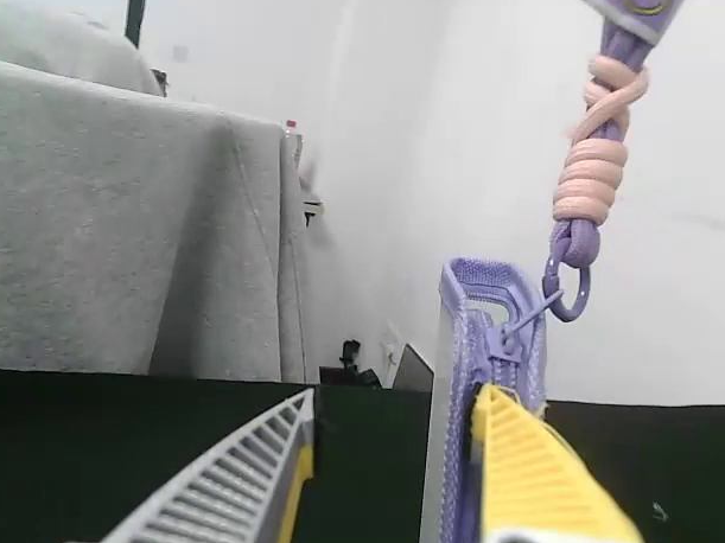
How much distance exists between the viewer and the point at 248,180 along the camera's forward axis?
0.536 m

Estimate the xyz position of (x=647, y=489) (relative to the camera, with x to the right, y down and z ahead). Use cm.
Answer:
(24.1, 18.4, 46.4)

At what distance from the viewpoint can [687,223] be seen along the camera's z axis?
33.52 inches

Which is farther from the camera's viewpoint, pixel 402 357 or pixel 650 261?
pixel 402 357

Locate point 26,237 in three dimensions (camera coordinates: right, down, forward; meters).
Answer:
(-0.276, -0.028, 0.442)

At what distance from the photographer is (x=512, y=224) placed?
127.6cm

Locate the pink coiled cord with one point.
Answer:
(593, 141)

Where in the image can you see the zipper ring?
(565,288)

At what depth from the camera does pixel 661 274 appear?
88.4 centimetres

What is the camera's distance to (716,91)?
834 millimetres

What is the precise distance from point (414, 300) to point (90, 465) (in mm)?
1376

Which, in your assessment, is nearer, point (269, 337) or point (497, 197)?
point (269, 337)

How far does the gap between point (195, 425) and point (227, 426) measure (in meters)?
0.024

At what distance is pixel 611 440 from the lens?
525mm

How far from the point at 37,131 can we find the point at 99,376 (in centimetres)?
20.4

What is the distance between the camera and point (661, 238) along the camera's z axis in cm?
89.3

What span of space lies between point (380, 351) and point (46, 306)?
58.46 inches

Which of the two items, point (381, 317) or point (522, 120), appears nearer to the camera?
point (522, 120)

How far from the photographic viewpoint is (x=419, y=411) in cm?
49.0
